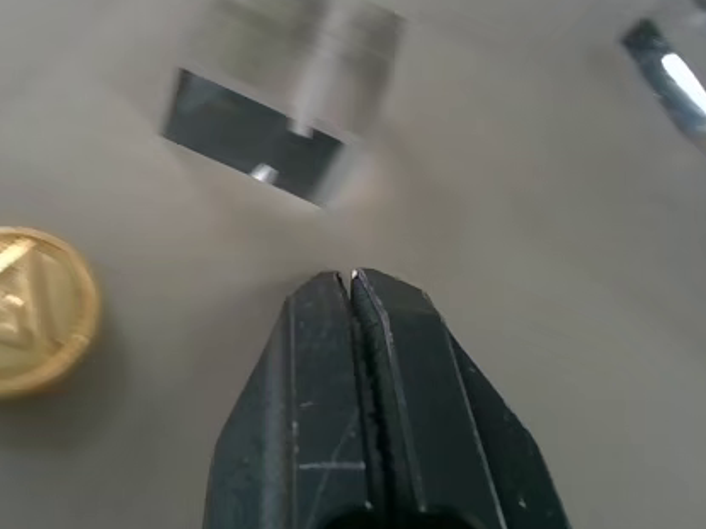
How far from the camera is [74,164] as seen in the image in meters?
0.114

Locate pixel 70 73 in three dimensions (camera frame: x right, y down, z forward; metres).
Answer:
(-0.055, -0.037, 0.124)

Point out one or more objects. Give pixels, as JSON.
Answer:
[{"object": "clear plastic holder", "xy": [278, 101]}]

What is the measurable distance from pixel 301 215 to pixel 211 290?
2.5 cm

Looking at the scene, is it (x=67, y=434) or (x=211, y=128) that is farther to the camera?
(x=211, y=128)

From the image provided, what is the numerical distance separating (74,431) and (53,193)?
42mm

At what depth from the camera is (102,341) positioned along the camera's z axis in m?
0.099

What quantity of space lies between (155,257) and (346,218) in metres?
0.038

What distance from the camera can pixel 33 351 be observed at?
0.090 metres

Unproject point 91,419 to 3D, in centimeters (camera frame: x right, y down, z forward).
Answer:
(-3.8, 2.2, 9.3)

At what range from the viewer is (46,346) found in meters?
0.091

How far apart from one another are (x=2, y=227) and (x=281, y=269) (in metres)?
0.047

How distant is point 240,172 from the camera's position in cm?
12.6

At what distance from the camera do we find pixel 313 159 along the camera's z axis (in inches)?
4.74

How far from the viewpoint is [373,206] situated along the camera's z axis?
0.435 feet

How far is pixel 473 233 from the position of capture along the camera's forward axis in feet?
0.443

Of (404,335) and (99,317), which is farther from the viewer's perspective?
(99,317)
